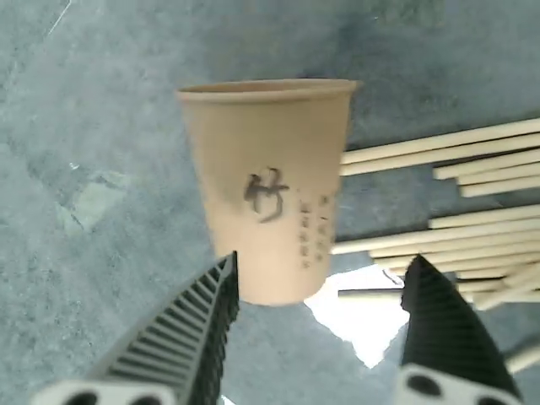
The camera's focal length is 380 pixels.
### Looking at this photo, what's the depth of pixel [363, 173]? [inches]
approximately 7.6 inches

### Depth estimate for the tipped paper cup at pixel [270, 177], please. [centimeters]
approximately 13.5 centimeters

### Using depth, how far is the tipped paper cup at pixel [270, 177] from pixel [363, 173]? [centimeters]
approximately 7.5 centimeters

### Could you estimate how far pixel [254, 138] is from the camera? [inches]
approximately 5.1 inches

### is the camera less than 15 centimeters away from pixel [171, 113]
no

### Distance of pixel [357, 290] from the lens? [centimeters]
approximately 20.9 centimeters

